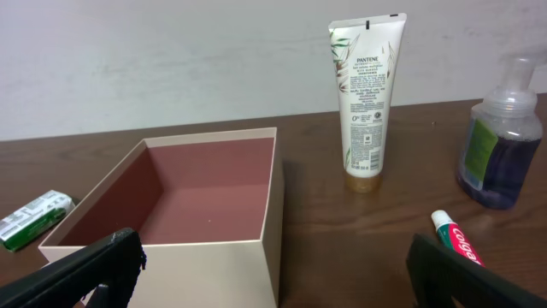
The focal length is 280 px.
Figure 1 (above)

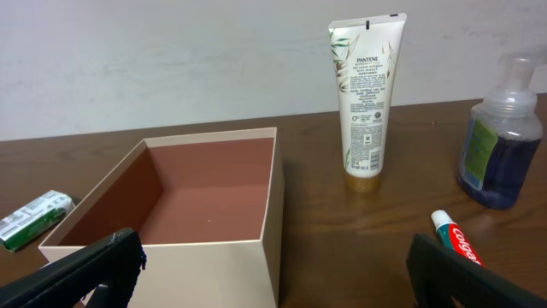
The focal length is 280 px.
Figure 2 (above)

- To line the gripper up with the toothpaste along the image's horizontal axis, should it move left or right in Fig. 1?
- Left.
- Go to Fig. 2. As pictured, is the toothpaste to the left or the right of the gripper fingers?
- Right.
